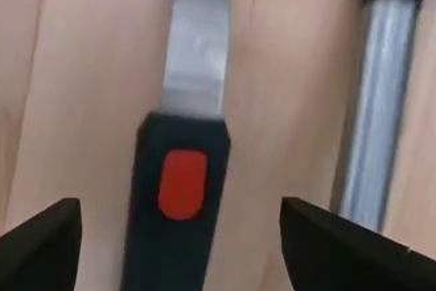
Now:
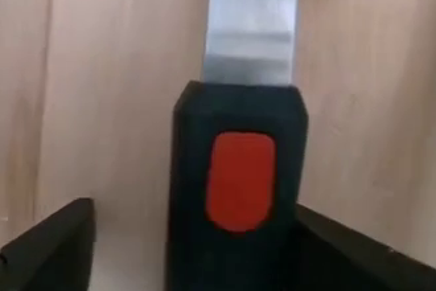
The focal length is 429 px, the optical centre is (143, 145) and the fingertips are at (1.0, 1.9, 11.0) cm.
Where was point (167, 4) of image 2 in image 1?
[128, 50]
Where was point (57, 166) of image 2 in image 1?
[32, 162]
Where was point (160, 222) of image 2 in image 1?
[121, 210]
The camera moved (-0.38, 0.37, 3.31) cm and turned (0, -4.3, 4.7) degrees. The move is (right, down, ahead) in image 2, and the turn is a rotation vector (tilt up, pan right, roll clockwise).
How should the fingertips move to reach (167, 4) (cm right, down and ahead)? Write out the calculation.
Same point in image 1: (128, 50)
Lens distortion: small
Without the rotation = (128, 50) rotated by (0, 4.3, -4.7) degrees = (152, 50)
Disparity in y = 50 - 4 = 46 px
Pixels from centre = 50 - 145 = -95 px
Depth = (focal length · move down - pixels from centre · move ahead) / disparity = (429 · 0.37 - (-95) · 3.31) / 46 = (158.73 - (-314.45)) / 46 = 473.18 / 46 = 10.3 cm
Right of the camera = (x - centre x) · depth / focal length = (167 - 143) · 10.3 / 429 = 0.6 cm
Down from the camera = (y - centre y) · depth / focal length = (4 - 145) · 10.3 / 429 = -3.4 cm
From the fingertips = (right, down, depth) - fingertips = (0.6, -3.4, 10.3) - (1.0, 1.9, 11.0) = (-0.4, -5.3, -0.7) cm
Between the fingers? no
